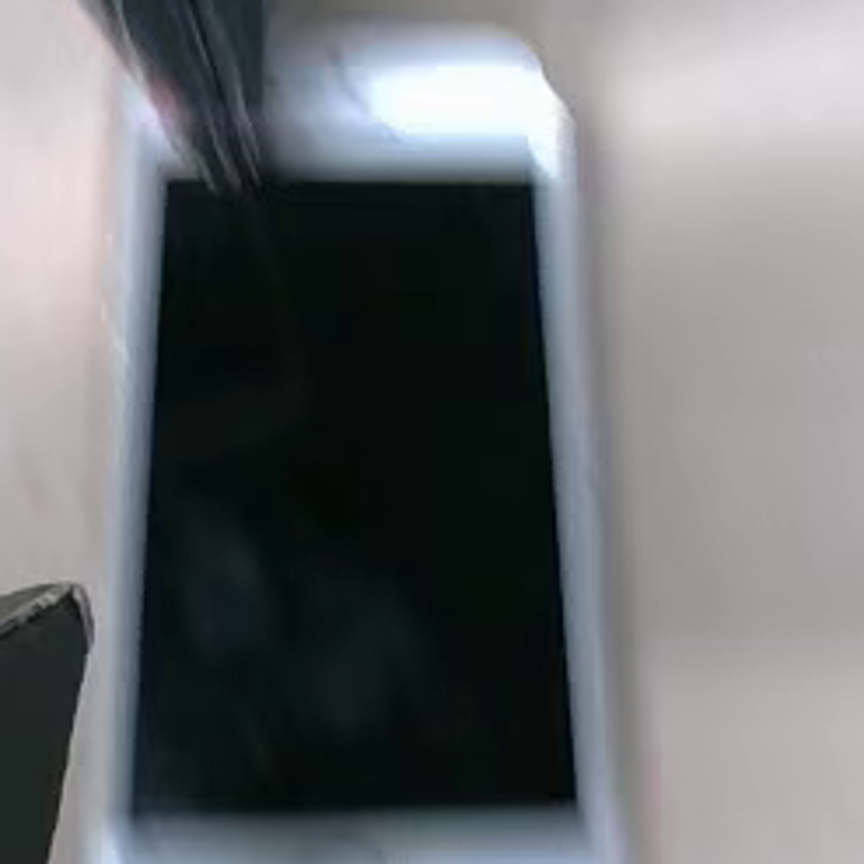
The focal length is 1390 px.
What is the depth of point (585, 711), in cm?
16.4
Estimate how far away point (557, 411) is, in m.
0.173
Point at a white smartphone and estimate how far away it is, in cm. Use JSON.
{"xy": [355, 827], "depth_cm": 16.0}
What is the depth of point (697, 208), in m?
0.179
